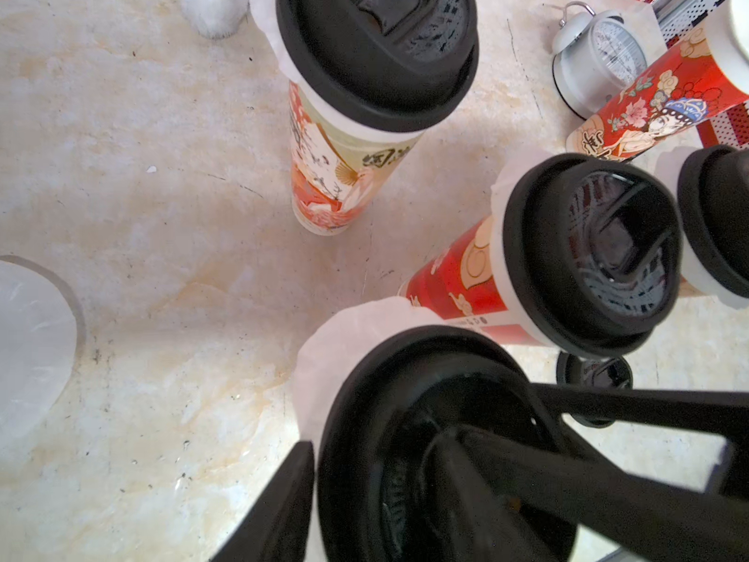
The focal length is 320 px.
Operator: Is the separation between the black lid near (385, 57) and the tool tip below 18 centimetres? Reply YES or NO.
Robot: YES
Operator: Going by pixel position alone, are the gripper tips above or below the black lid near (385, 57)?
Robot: below
